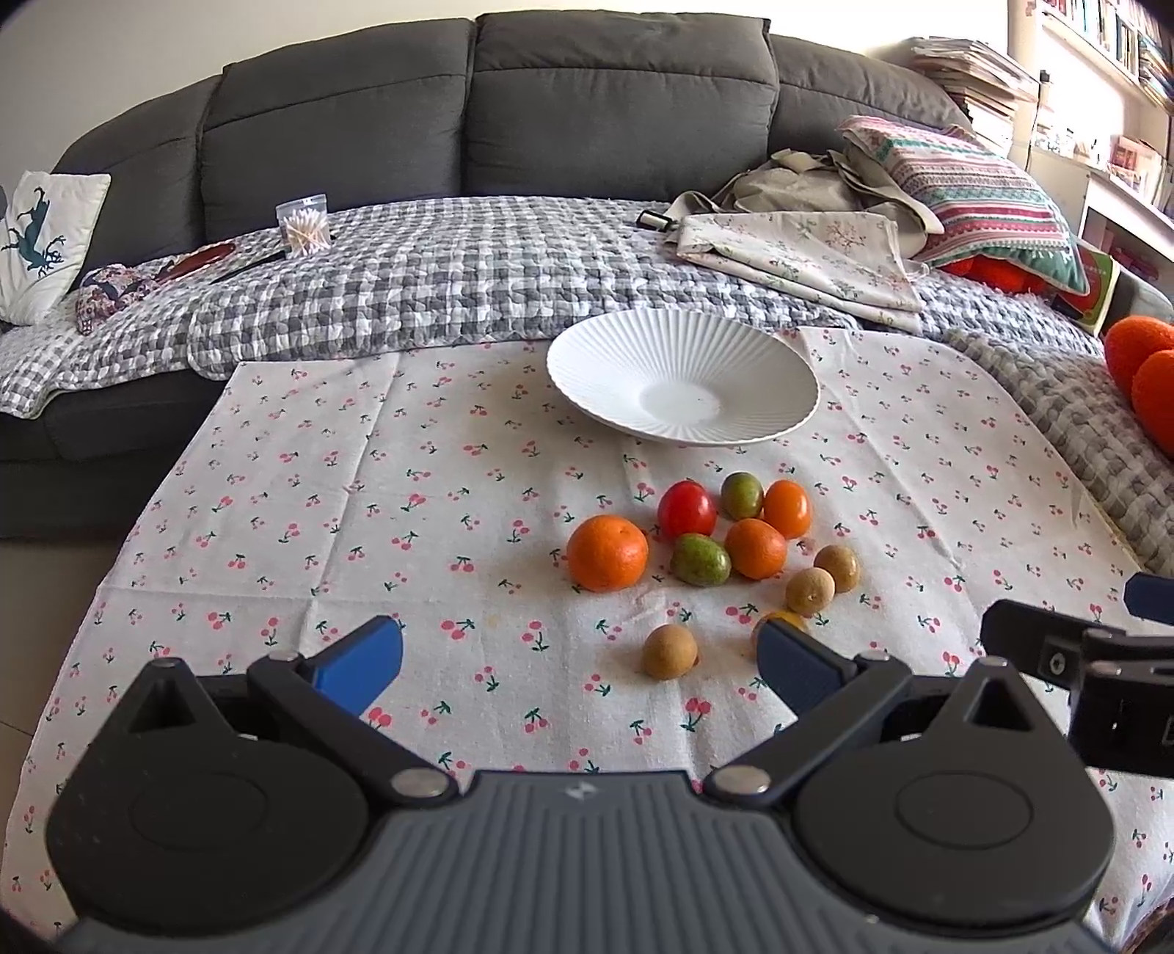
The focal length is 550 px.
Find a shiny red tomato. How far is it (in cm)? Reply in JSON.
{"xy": [687, 508], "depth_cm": 31.2}
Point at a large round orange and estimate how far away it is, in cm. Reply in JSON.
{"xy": [609, 548], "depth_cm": 28.1}
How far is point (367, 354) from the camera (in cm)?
50.3
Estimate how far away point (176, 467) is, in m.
0.379
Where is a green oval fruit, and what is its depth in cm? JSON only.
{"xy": [698, 561], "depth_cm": 29.0}
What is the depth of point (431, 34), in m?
0.771
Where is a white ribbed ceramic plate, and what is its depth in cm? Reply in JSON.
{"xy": [698, 379], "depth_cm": 46.0}
